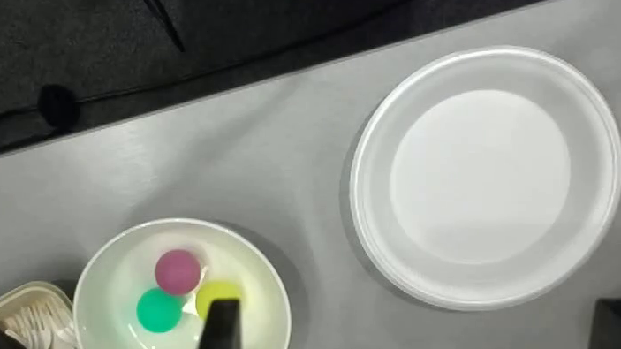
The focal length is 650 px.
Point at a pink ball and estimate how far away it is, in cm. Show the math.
Location: (177, 270)
Edges: (168, 293), (189, 250)
Size in the image = √((189 - 168)² + (293 - 250)²) = 48 px
Real size ≈ 4.1 cm
Depth = focal length · real size / size in the image = 650 · 4.1 / 48 = 55.5 cm
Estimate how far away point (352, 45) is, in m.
1.260
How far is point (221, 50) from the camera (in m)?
1.279
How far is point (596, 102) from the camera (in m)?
0.516
